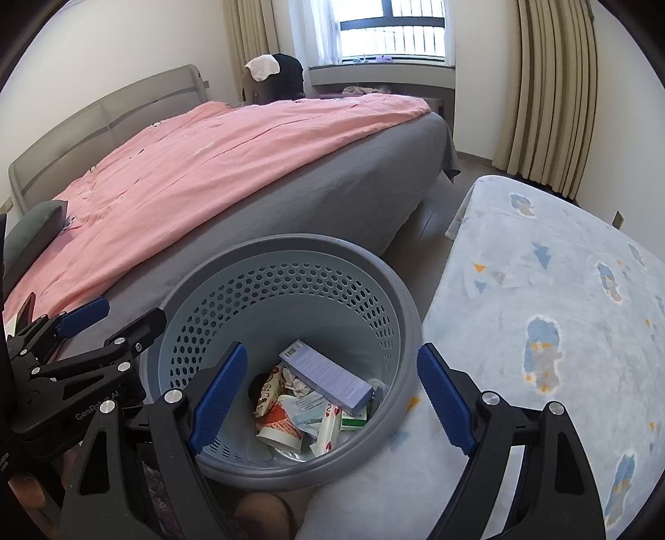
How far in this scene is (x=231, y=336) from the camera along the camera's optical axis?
0.332 meters

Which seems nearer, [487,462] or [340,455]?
[487,462]

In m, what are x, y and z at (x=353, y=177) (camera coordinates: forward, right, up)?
(0.466, 0.038, 0.195)

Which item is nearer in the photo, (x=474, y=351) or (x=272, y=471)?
(x=272, y=471)

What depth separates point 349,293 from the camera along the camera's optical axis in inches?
12.23

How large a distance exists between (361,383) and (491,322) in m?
0.193

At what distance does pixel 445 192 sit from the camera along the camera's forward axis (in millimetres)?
1324

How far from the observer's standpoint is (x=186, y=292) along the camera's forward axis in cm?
26.1

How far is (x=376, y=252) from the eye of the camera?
0.625 meters

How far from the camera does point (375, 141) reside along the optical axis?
55.7 centimetres

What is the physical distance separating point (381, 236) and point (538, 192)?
0.399 m

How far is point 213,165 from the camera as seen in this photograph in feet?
1.227

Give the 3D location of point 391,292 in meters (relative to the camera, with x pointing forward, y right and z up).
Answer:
(0.227, 0.053, -0.013)

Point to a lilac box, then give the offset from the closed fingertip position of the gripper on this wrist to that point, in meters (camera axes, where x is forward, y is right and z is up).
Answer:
(326, 376), offset (0.216, -0.010, -0.103)

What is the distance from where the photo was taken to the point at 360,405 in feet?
1.022

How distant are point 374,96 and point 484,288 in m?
0.974

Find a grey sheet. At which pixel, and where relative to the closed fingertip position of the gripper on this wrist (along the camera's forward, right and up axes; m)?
[333, 195], offset (0.300, -0.002, 0.180)

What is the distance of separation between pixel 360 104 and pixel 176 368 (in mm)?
818

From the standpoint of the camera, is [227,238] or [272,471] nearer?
[272,471]
